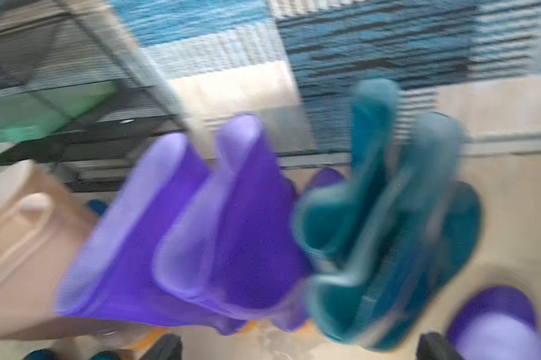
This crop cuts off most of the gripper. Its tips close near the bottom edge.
[request] Do I correct left or right to get aligned with the tall purple rain boot at pixel (109, 288)?
[reply] Left
[request] The tall purple rain boot at pixel (109, 288): still ahead of the fingertips after they advance 3 inches in the direction they face?
[reply] Yes
